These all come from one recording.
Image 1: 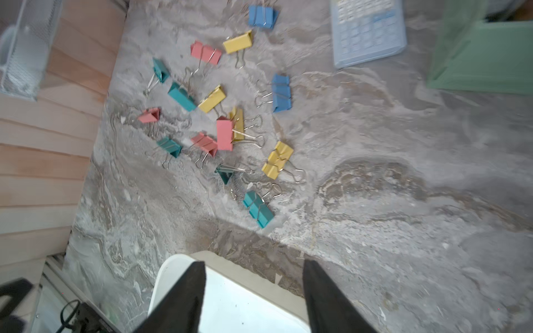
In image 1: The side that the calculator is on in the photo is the right.
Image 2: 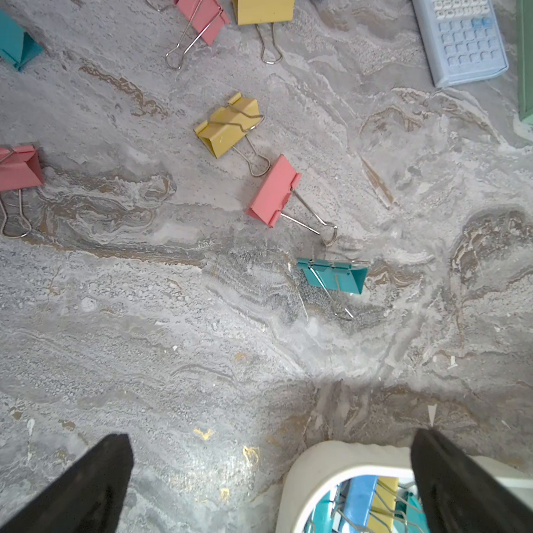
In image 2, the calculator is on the right.
